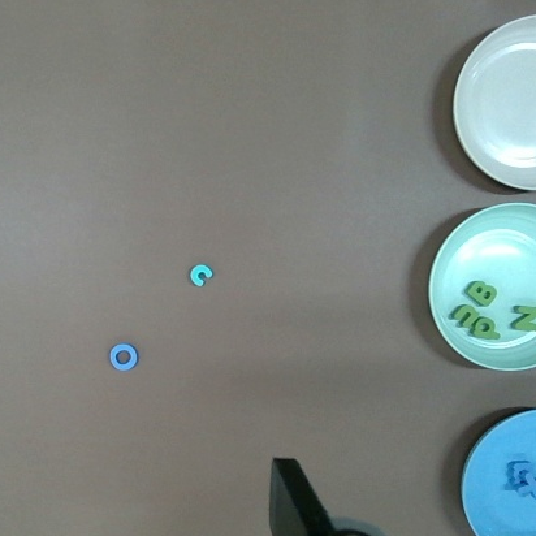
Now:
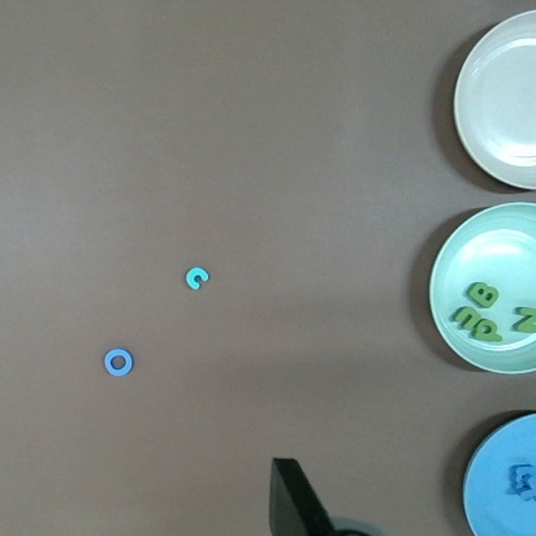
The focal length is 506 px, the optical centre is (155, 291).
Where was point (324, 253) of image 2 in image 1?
[326, 251]
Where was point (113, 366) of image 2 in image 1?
[118, 360]
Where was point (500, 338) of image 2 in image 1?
[498, 336]
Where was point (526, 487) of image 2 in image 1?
[523, 482]
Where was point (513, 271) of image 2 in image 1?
[511, 270]
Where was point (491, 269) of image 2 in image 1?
[489, 269]
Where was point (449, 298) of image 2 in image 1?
[448, 296]
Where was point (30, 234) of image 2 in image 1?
[37, 231]
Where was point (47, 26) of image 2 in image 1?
[56, 28]
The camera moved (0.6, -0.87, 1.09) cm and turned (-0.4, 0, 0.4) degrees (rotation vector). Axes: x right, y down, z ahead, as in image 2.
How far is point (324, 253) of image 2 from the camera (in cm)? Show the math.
Same point in image 1: (326, 251)
Lens distortion: small
With the camera's turn undone = (326, 251) rotated by (0.4, 0, -0.4) degrees = (326, 246)
Shift in y = 246 − 253 = -7 px, too small to triangulate
Depth by eye ≈ 59.7 cm
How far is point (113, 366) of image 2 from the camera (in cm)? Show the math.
Same point in image 1: (118, 360)
Lens distortion: small
With the camera's turn undone = (118, 360) rotated by (0.4, 0, -0.4) degrees = (119, 357)
Shift in y = 357 − 366 = -9 px, too small to triangulate
Depth by eye ≈ 60.5 cm
